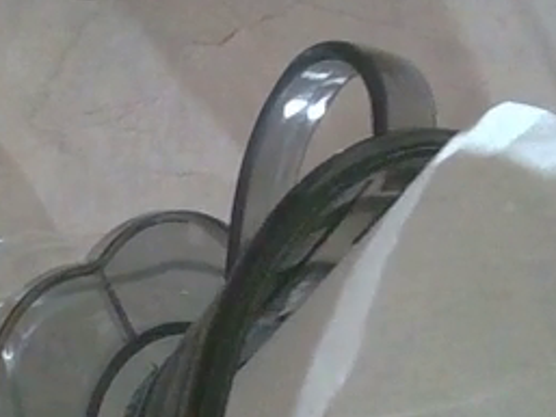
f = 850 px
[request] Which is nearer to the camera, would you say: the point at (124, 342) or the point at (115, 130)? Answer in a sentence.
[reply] Of the point at (124, 342) and the point at (115, 130), the lower depth value goes to the point at (124, 342).
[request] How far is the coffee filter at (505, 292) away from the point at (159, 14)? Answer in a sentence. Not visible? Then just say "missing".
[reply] In the real scene, the coffee filter at (505, 292) and the point at (159, 14) are separated by 201 mm, point to point.
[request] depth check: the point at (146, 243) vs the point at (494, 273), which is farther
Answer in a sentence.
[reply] For the point at (146, 243) versus the point at (494, 273), the deeper object is the point at (146, 243).
